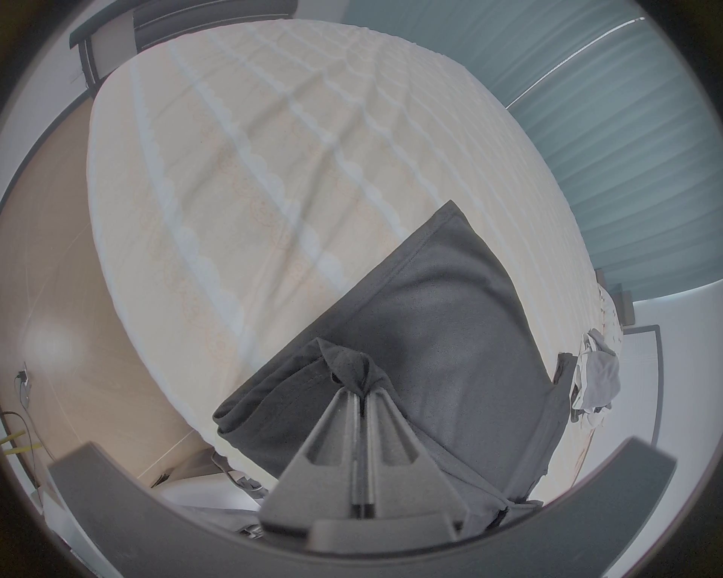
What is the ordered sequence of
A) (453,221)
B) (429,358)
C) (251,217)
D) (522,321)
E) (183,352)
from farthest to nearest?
(522,321) > (453,221) > (429,358) > (251,217) > (183,352)

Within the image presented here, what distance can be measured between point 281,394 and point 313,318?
2.09 inches

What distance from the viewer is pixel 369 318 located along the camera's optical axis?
14.1 centimetres

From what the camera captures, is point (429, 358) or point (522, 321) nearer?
point (429, 358)

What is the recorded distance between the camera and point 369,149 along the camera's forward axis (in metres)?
0.18

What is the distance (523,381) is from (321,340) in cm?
28.2

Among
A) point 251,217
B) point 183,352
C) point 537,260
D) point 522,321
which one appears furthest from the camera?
point 537,260

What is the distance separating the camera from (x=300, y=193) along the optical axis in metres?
0.14

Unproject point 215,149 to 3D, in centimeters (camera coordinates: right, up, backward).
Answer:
(-12.2, 11.9, -12.0)

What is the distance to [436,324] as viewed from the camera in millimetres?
161

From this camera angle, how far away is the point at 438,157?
0.729 ft

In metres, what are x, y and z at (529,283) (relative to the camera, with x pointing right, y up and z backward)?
(0.273, 0.010, -0.256)

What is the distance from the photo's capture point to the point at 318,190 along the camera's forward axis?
5.88 inches

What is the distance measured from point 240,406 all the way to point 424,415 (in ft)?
0.45

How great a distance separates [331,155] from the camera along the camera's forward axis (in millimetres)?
160

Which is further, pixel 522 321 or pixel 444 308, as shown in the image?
pixel 522 321

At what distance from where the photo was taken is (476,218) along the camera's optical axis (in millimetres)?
224

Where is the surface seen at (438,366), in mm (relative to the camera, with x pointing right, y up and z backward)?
(67, -66, -155)

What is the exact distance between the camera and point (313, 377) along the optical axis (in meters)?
0.11

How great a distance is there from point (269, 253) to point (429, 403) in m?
0.17

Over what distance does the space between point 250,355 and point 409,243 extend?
0.502ft

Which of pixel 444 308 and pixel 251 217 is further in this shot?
pixel 444 308

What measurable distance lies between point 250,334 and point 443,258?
0.17 metres
